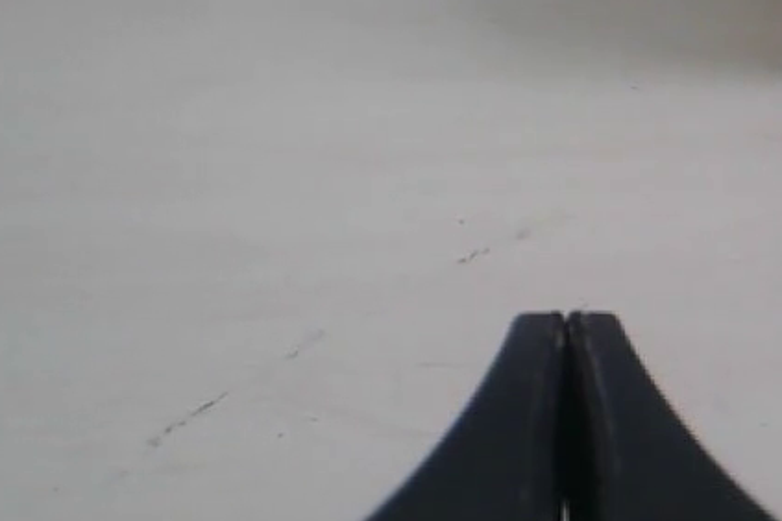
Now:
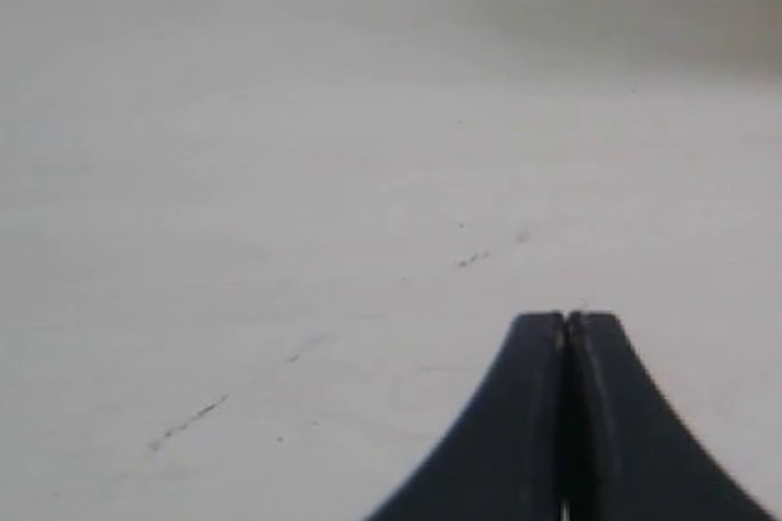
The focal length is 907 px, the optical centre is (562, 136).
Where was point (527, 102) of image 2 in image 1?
[527, 99]
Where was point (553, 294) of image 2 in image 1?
[553, 293]
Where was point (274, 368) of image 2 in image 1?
[273, 365]
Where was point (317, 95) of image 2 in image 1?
[316, 92]
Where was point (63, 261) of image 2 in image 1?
[62, 258]
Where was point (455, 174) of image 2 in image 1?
[455, 171]
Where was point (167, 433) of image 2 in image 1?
[166, 429]
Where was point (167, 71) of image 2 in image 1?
[166, 68]
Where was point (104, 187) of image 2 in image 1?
[103, 184]
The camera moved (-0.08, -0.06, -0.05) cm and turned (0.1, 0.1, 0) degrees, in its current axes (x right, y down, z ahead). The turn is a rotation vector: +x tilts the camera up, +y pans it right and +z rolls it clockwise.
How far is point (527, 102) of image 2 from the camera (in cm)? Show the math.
Match in image 1: (527, 99)
Lens distortion: small
Without the rotation = (527, 99) rotated by (-0.1, -0.1, 0) degrees = (525, 101)
Disparity in x = 525 - 527 = -2 px, too small to triangulate
Depth by eye ≈ 47.5 cm
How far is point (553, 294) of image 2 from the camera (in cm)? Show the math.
Match in image 1: (553, 293)
Lens distortion: small
Without the rotation = (553, 293) rotated by (-0.1, -0.1, 0) degrees = (551, 295)
Disparity in x = 551 - 553 = -2 px, too small to triangulate
Depth by eye ≈ 36.3 cm
